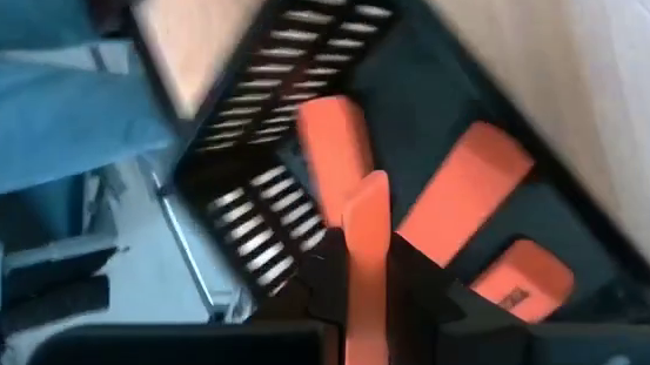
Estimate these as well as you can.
Seen from the camera, of the spot at [601, 122] and the spot at [363, 71] the further one is the spot at [363, 71].
The spot at [533, 68] is at a depth of 0.112 m.
By my estimate, the spot at [525, 68] is 0.113 m from the camera.
The distance from the camera to the spot at [390, 100] is 0.138 m.
Seen from the camera, the spot at [203, 196] lies at a depth of 0.144 m.
